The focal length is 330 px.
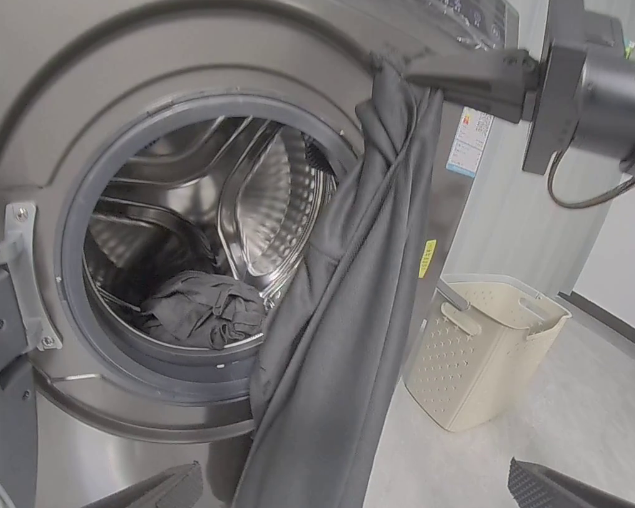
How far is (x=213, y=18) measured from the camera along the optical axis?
0.220 m

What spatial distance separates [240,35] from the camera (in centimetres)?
23.5

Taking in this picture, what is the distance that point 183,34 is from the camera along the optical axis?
21.6 cm

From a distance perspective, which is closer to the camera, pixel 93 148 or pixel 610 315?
pixel 93 148

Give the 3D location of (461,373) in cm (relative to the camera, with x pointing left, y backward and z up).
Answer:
(-34.4, -69.7, -28.3)

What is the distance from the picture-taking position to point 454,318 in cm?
71.1

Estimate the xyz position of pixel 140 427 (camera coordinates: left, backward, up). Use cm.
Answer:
(21.3, -32.3, -19.5)

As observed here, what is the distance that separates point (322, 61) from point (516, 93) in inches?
7.12

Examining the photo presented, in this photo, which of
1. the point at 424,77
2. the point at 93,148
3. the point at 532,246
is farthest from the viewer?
the point at 532,246

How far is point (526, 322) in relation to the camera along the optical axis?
2.916ft

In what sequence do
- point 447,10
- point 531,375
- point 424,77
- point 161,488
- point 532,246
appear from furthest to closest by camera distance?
point 532,246, point 531,375, point 447,10, point 424,77, point 161,488

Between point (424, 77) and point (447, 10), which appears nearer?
point (424, 77)

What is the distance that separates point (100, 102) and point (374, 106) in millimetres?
195

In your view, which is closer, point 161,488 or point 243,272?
point 161,488

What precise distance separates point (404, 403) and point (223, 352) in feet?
2.010

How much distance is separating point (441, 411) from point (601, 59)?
2.756 ft

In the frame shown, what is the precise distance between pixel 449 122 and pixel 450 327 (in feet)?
1.714

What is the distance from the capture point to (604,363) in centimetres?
125.9

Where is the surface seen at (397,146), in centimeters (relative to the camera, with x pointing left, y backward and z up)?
(-4.7, -18.8, 6.5)

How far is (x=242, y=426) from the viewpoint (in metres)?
0.397

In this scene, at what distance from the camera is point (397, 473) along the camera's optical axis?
0.600 metres

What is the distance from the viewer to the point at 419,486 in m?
0.573

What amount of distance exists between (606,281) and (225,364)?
261.5cm
